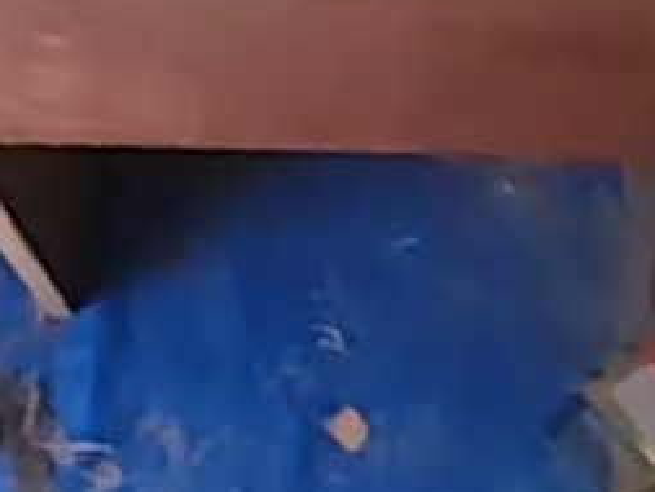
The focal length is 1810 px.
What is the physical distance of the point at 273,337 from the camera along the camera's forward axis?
141.4 cm

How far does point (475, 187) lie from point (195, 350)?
254mm

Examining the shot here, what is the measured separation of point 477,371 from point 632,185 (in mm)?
187

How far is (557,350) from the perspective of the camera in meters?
1.399

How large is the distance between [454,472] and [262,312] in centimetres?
19.2

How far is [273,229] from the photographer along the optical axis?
141.7cm

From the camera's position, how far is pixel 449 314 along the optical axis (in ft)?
4.645

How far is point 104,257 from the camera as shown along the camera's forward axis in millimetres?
1388

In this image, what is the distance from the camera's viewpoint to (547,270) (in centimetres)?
140.9

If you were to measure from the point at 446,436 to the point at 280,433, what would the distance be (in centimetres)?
12.7

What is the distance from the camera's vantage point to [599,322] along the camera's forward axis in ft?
4.588

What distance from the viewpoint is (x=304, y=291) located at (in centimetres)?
141.8

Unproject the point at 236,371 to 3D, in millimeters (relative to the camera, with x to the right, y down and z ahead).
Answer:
(-70, 97, 1407)

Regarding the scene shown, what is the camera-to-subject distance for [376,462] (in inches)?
55.04

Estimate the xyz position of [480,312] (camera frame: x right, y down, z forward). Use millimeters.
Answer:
(118, 51, 1412)

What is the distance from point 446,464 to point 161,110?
0.580 m

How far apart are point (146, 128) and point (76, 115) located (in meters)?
0.037

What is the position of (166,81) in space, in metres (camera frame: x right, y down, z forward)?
(-0.078, -0.080, 0.875)
